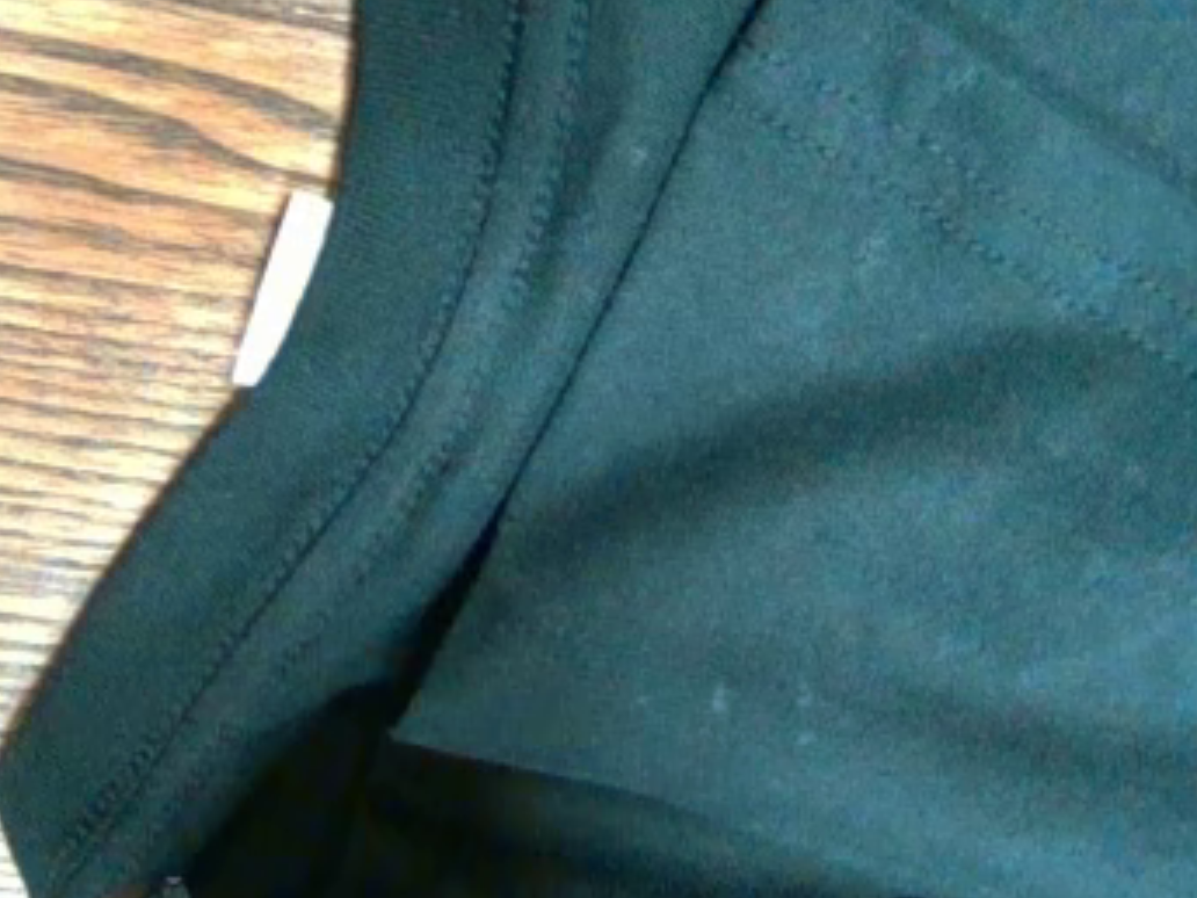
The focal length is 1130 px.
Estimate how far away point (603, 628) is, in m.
0.167
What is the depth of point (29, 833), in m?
0.166
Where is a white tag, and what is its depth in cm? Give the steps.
Location: (297, 241)
Endpoints: (249, 385), (312, 197)
Size in the image = √((312 - 249)² + (385 - 197)²) = 198 px
Real size ≈ 2.6 cm
Distance from the camera = focal length × real size / size in the image = 1130 × 2.6 / 198 = 14.8 cm
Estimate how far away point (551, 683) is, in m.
0.168
